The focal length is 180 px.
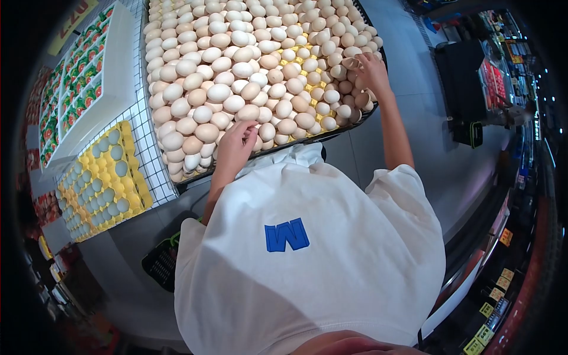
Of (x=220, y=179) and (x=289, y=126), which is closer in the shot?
(x=220, y=179)

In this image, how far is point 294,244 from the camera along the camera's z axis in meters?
0.214

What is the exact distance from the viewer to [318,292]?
0.160 metres

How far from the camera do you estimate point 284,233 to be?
0.758ft

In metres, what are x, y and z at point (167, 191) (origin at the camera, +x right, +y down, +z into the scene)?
(-0.393, 0.033, 0.468)

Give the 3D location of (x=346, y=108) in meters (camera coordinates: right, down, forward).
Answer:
(0.155, -0.209, 0.476)

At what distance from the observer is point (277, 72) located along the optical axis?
414mm

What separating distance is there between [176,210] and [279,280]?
135.8cm

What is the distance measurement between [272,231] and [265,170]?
16.0cm

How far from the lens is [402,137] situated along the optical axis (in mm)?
363

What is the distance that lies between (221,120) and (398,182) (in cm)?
40.8

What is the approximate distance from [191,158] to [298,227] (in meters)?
0.324

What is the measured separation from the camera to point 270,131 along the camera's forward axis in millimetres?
450

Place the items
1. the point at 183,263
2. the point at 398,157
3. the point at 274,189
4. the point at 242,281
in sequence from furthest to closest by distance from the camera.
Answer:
the point at 398,157 > the point at 274,189 > the point at 183,263 > the point at 242,281

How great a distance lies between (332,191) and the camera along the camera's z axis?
271mm

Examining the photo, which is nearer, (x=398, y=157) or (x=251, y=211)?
(x=251, y=211)

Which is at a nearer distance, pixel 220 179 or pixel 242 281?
pixel 242 281

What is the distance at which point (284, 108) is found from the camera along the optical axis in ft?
1.476

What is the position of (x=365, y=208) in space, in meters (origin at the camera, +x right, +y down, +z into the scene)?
(0.098, 0.036, 0.228)

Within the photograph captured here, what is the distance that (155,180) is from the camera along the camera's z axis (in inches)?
17.65

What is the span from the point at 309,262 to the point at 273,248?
0.047m

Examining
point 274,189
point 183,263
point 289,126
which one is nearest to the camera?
point 183,263

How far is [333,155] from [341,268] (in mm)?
1424
